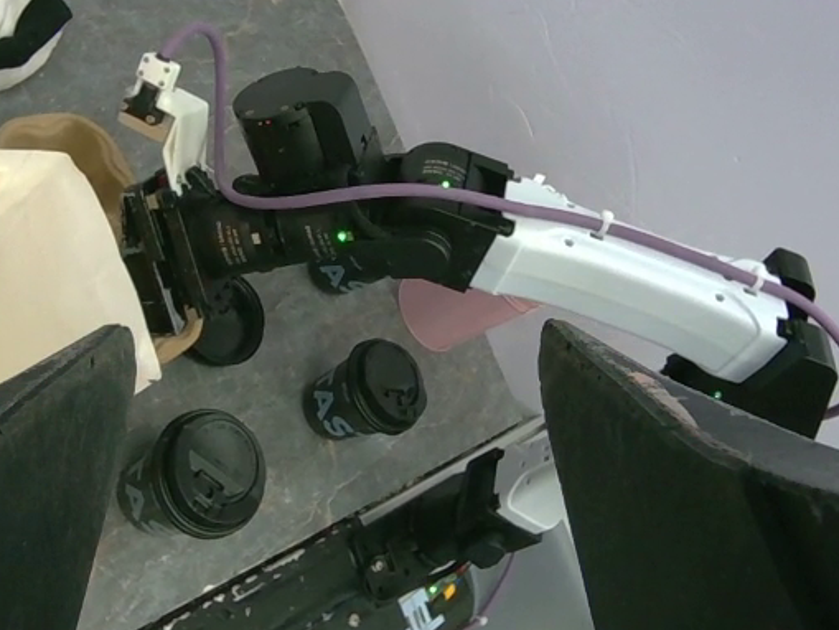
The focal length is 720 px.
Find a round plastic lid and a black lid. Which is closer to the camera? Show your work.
Round plastic lid: at (231, 340), depth ≈ 66.6 cm
Black lid: at (211, 454), depth ≈ 50.4 cm
Compare the depths: 50.4 < 66.6
Answer: black lid
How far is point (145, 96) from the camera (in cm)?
43.3
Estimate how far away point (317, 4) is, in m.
1.043
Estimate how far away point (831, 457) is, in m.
0.082
